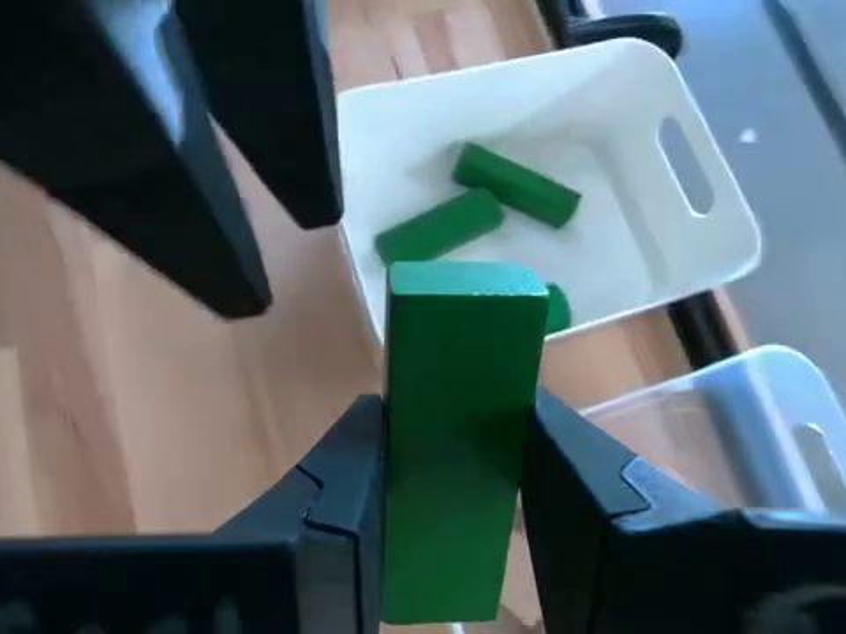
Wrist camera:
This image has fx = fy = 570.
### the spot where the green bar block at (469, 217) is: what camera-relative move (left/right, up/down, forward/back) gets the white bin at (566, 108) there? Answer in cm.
6.3 cm to the left, 7.1 cm down, 2.0 cm back.

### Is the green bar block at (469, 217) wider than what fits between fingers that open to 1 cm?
Yes.

